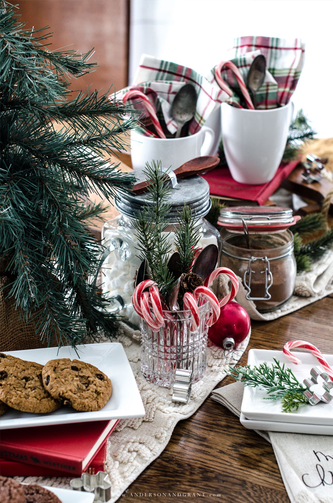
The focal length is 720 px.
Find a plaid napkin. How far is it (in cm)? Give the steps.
Position in the image: (166, 90)
Opposite edges: (133, 81), (217, 106)
Span in pixels = √((217 − 133)² + (106 − 81)²) = 88 px
True span ≈ 12.4 cm
Distance from the camera = focal length × true span / span in pixels = 720 × 12.4 / 88 = 101.5 cm
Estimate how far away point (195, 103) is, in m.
1.016
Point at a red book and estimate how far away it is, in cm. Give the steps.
Position in the image: (245, 190)
Opposite edges: (209, 187), (288, 175)
Span in pixels = √((288 − 209)² + (187 − 175)²) = 80 px
True span ≈ 12.3 cm
Distance from the camera = focal length × true span / span in pixels = 720 × 12.3 / 80 = 110.7 cm
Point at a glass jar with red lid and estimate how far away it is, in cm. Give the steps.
Position in the image: (260, 252)
Opposite edges: (246, 206), (277, 308)
Span in pixels = √((277 − 246)² + (308 − 206)²) = 107 px
True span ≈ 13.5 cm
Distance from the camera = focal length × true span / span in pixels = 720 × 13.5 / 107 = 90.8 cm
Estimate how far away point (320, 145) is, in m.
1.348
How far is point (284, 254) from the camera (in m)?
0.911
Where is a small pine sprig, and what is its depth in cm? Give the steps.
Position in the image: (155, 230)
Opposite edges: (153, 160), (164, 301)
Span in pixels = √((164 − 153)² + (301 − 160)²) = 141 px
True span ≈ 15.2 cm
Distance from the camera = focal length × true span / span in pixels = 720 × 15.2 / 141 = 77.6 cm
